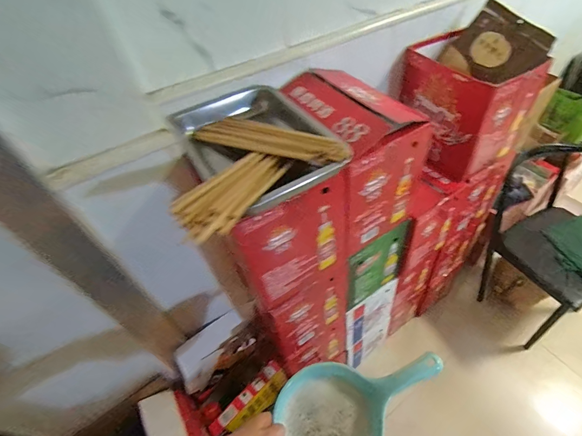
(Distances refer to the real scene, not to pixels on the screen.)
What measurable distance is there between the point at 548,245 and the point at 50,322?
57.84 inches

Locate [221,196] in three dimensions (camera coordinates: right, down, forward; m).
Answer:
(-0.085, -0.027, 0.423)

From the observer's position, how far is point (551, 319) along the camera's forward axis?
3.602 ft

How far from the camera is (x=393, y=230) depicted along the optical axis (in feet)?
2.57

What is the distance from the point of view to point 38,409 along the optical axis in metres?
0.69

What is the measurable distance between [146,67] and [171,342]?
59.5 cm

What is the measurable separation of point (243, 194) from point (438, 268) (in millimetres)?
1004

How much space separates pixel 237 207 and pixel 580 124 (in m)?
1.61

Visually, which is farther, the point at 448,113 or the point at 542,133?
the point at 542,133

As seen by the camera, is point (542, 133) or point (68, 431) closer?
point (68, 431)

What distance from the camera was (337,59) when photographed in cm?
76.5

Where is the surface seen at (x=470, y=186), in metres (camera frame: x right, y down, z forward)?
(0.511, -0.088, 0.884)

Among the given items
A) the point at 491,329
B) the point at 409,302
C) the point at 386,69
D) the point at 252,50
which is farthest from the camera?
the point at 491,329

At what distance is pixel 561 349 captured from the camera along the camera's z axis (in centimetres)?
138.1

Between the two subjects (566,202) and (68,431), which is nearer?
(68,431)

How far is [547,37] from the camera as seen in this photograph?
694mm

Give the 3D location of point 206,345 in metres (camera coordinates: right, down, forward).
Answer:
(-0.209, 0.323, 0.849)

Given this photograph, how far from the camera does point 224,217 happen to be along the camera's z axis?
0.39 meters

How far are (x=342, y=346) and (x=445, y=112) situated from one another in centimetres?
77.6

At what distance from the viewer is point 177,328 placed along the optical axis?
79.9cm

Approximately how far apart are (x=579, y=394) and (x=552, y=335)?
0.797ft

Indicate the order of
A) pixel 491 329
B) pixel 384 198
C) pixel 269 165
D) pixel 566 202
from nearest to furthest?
pixel 269 165
pixel 384 198
pixel 491 329
pixel 566 202

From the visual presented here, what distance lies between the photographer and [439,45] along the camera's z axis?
86.3cm
